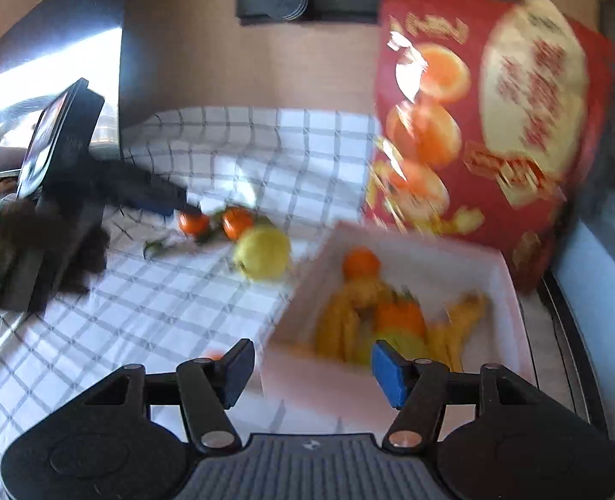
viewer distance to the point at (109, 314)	30.1 centimeters
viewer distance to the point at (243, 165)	45.3 centimeters
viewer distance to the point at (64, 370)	23.0 centimeters
